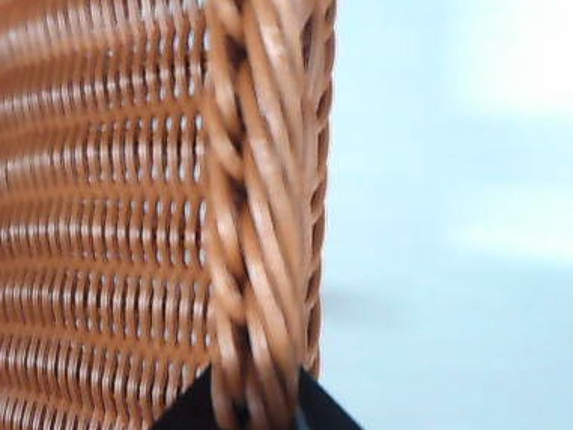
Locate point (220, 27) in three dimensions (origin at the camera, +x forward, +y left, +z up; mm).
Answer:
(106, 10, 29)

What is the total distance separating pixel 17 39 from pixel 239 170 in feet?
0.535

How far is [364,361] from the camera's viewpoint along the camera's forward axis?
10.09 inches

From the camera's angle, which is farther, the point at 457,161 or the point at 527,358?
the point at 457,161

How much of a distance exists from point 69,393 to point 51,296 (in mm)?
32

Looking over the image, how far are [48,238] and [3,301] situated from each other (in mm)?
33

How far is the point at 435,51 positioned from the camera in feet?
0.917

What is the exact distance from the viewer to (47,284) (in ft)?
0.713

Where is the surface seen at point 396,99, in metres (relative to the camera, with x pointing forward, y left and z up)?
(0.280, -0.044, 0.047)

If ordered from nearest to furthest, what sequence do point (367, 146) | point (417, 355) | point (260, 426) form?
point (260, 426) → point (417, 355) → point (367, 146)

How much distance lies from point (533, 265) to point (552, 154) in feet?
0.135

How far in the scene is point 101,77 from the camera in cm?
20.8

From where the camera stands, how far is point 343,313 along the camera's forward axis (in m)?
0.265

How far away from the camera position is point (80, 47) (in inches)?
8.46

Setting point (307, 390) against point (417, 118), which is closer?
point (307, 390)

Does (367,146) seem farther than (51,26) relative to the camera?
Yes

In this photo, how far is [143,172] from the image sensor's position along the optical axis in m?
0.196

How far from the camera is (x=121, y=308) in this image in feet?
0.647

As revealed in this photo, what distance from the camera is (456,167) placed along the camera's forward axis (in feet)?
0.864

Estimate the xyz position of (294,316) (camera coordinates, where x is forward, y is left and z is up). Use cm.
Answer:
(10.6, -0.1, -1.6)

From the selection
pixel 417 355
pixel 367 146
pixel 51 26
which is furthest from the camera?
pixel 367 146

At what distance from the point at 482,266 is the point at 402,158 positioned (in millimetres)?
53

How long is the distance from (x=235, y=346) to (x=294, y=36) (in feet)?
0.159
